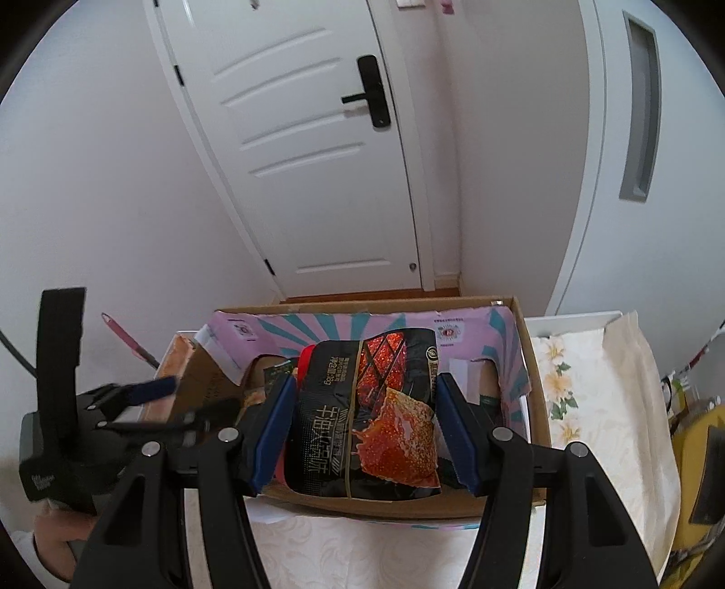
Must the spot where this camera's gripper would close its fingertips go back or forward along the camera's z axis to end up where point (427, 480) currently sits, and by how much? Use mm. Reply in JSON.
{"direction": "back", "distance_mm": 39}

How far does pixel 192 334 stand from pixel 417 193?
91.8 centimetres

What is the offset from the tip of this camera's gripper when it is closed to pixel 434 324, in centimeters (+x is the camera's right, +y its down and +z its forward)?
(6.2, -2.3, 11.1)

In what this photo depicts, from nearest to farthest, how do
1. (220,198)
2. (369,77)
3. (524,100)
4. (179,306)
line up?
(524,100) < (369,77) < (179,306) < (220,198)

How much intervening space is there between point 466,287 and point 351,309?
968mm

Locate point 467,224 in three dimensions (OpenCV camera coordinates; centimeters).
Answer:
(36.5, -29.6, 89.3)

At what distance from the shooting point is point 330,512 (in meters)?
0.138

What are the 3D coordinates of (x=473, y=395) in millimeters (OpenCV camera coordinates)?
(97, 76, 224)

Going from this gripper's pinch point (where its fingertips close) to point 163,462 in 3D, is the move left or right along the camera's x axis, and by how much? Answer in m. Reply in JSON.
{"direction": "left", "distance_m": 0.057}

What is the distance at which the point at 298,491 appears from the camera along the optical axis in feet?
0.297

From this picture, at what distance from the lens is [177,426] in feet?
0.381

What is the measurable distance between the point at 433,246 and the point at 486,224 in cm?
58.8

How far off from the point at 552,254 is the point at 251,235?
1.265 m

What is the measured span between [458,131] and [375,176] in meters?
0.363

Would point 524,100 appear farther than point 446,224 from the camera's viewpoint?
No

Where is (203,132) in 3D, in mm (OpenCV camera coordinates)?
(-649, -718, 824)

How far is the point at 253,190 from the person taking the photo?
3.425 feet

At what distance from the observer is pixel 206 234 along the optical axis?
1001 mm

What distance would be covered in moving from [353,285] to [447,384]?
1.353 m

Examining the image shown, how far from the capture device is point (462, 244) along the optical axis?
1.101 metres

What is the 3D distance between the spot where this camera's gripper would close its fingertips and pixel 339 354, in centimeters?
2.0

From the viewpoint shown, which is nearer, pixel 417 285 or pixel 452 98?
pixel 452 98

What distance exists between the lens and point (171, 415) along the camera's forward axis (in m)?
0.208

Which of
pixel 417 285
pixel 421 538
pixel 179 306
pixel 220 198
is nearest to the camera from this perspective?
pixel 421 538

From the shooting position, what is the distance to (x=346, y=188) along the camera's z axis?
1016 mm

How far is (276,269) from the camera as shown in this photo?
1.401 m

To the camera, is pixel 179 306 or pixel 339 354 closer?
pixel 339 354
